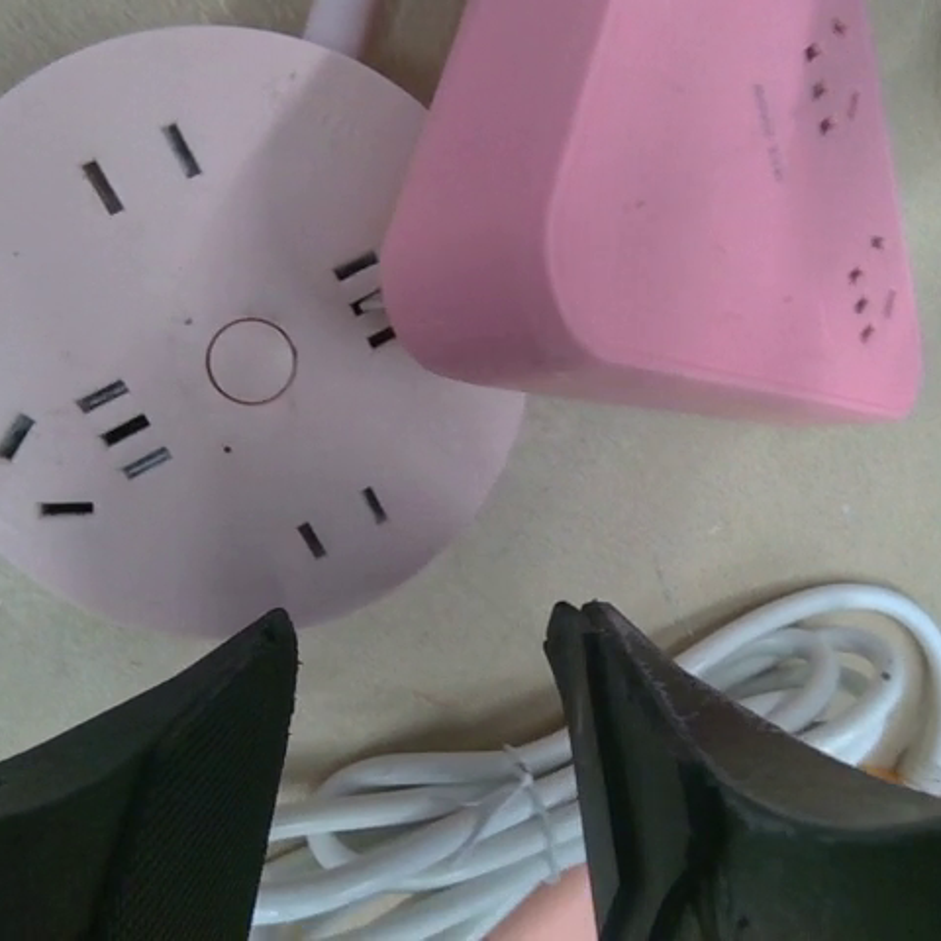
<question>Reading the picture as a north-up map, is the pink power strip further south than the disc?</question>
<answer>no</answer>
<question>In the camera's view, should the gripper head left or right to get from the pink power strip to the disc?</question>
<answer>left</answer>
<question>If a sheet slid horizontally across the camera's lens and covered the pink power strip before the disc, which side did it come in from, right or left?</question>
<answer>right</answer>
